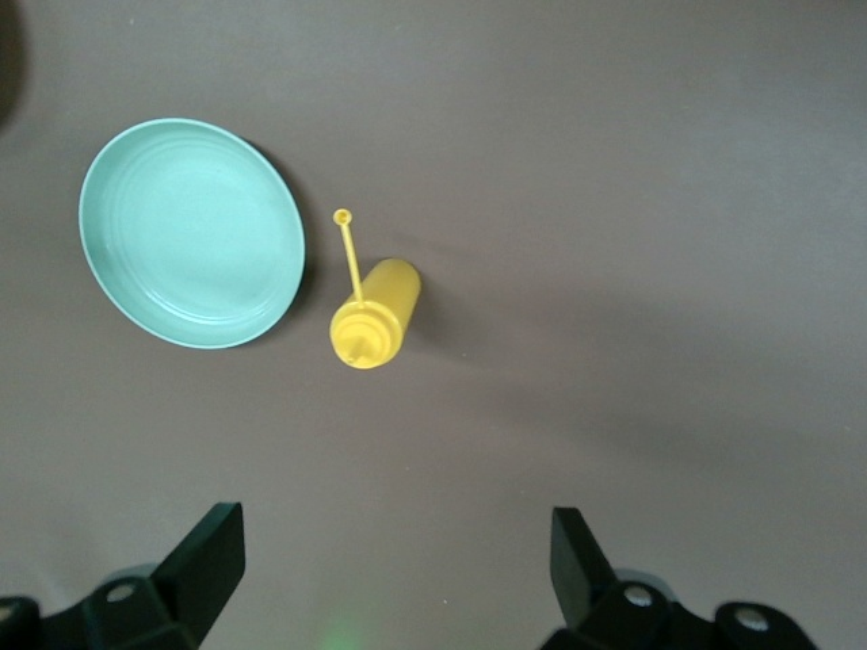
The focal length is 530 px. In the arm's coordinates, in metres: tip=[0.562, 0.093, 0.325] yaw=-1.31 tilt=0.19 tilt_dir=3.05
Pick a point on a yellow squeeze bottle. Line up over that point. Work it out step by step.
Yellow squeeze bottle: at (373, 316)
Going straight down, the gripper lands at: (445, 289)
Error right in the image ≈ -0.040 m
Error up in the image ≈ 0.015 m, ignoring height (the point only appears below the landing spot because of the viewpoint)
Image right, in the arm's axes = (cos(yaw), sin(yaw)) = (cos(-1.31), sin(-1.31)) = (0.258, -0.966)
Image up, in the arm's axes = (-sin(yaw), cos(yaw)) = (0.966, 0.258)
Move = error right · image right + error up · image up = -0.040 · (0.258, -0.966) + 0.015 · (0.966, 0.258) = (0.004, 0.043) m
New position = tip + move = (0.562, 0.093) + (0.004, 0.043) = (0.566, 0.136) m
Length of the move = √(0.004² + 0.043²) = 0.043 m
Lined up to begin with (within 0.02 m)? 0.043 ≥ 0.02, so no
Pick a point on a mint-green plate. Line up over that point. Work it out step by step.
Mint-green plate: at (190, 234)
Going straight down, the gripper lands at: (445, 289)
Error right in the image ≈ -0.230 m
Error up in the image ≈ 0.050 m
Image right, in the arm's axes = (cos(yaw), sin(yaw)) = (cos(-1.31), sin(-1.31)) = (0.258, -0.966)
Image up, in the arm's axes = (-sin(yaw), cos(yaw)) = (0.966, 0.258)
Move = error right · image right + error up · image up = -0.230 · (0.258, -0.966) + 0.050 · (0.966, 0.258) = (-0.011, 0.235) m
New position = tip + move = (0.562, 0.093) + (-0.011, 0.235) = (0.551, 0.328) m
Length of the move = √((-0.011)² + 0.235²) = 0.235 m
Lined up to begin with (within 0.02 m)? 0.235 ≥ 0.02, so no
